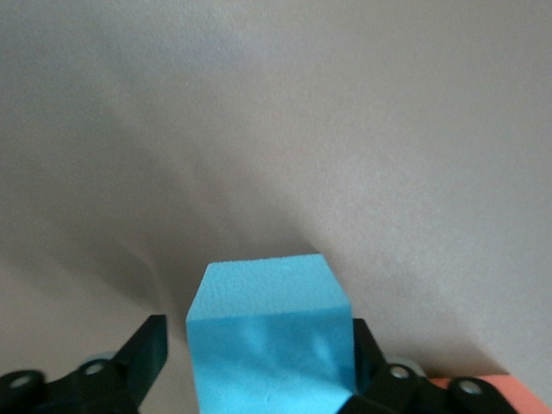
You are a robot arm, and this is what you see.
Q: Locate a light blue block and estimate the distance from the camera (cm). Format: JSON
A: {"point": [268, 345], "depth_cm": 11.9}
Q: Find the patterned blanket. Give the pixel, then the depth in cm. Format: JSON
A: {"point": null, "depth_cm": null}
